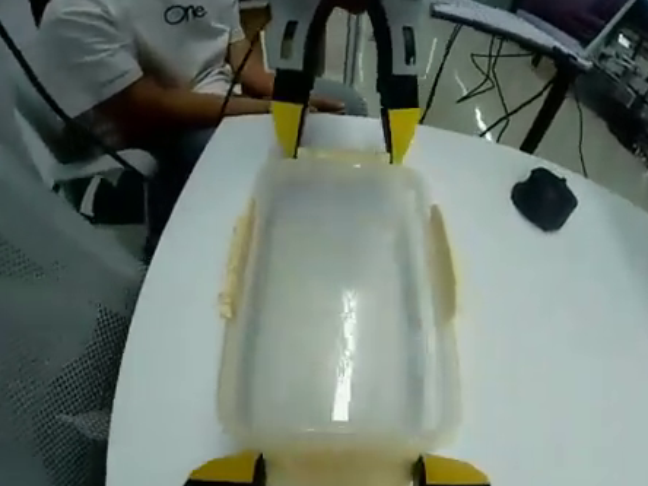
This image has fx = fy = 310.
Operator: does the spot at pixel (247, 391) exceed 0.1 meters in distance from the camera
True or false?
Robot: true
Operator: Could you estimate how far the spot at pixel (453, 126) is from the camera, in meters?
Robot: 1.662 meters
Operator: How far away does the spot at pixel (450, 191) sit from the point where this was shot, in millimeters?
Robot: 266 millimeters
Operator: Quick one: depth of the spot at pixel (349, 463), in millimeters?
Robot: 97 millimeters
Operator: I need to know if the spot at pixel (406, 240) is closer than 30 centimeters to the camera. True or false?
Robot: true
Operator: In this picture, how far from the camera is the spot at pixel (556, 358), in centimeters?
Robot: 17.4 centimeters
